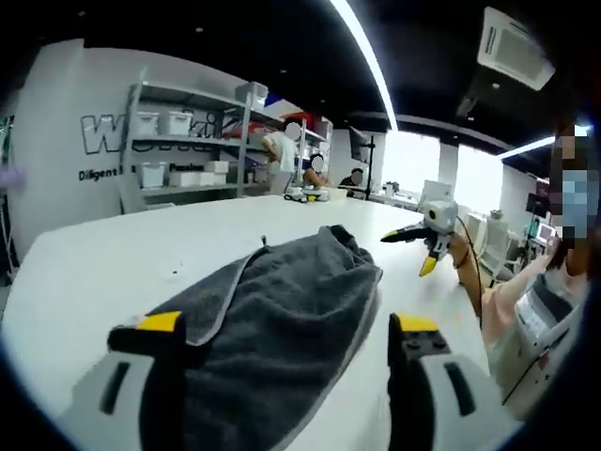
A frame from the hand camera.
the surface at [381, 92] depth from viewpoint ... 2.52 meters.
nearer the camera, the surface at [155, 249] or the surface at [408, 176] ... The surface at [155, 249].
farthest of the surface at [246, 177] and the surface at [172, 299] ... The surface at [246, 177].
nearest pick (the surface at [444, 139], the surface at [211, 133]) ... The surface at [211, 133].
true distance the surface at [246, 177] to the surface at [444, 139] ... 5.43 meters.
